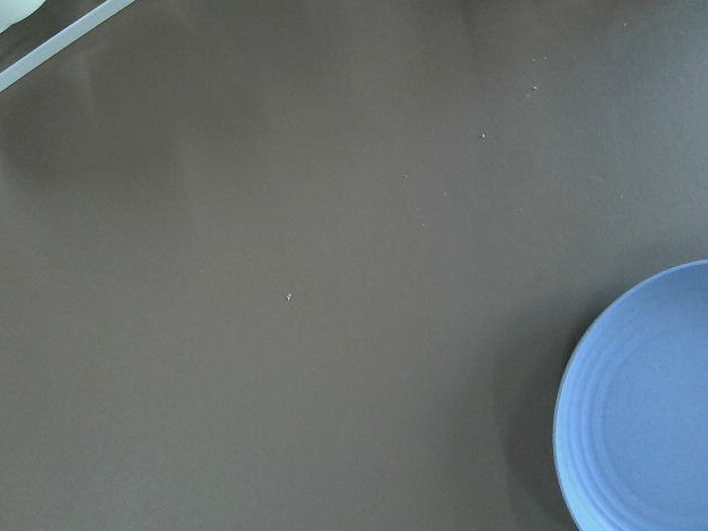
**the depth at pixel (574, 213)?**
About 364 mm.

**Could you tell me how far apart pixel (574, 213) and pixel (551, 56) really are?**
Somewhere around 109 mm.

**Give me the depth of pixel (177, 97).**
I'd estimate 360 mm.

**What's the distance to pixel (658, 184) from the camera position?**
Depth: 365 mm.

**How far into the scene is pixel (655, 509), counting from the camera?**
Roughly 354 mm from the viewpoint.

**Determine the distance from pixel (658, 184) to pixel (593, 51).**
102 mm

